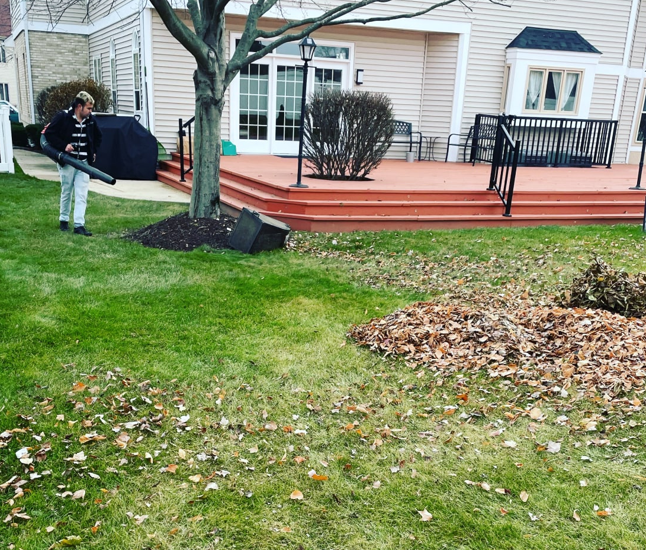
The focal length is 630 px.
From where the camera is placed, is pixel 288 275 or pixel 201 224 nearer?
pixel 288 275

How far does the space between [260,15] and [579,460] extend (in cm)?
728

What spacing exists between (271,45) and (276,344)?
509 centimetres

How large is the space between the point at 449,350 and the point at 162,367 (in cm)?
233

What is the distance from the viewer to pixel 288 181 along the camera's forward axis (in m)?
11.1

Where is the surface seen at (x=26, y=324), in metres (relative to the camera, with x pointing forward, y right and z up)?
(5.29, -2.54, -0.42)

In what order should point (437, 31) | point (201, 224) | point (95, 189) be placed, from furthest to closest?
point (437, 31) > point (95, 189) > point (201, 224)

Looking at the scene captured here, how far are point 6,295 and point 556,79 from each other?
52.4 ft

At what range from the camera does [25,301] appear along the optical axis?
585 cm

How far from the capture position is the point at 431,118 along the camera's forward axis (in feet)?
58.5

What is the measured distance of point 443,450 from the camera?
3.91 meters

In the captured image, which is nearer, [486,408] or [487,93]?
[486,408]

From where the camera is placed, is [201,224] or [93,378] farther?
[201,224]

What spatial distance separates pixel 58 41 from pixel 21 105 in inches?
269

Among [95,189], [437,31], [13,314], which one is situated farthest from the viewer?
[437,31]

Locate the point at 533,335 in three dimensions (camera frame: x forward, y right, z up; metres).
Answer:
(5.48, 1.79, -0.52)

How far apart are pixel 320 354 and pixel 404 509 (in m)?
2.07

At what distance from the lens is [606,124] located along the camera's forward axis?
17.2 meters

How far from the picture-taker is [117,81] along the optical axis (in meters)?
18.1

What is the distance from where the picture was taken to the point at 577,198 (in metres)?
11.4

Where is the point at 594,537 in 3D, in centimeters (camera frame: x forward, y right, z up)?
(313, 133, -129)

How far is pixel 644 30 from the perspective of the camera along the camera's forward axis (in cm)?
1867

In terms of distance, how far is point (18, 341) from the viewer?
4922 millimetres
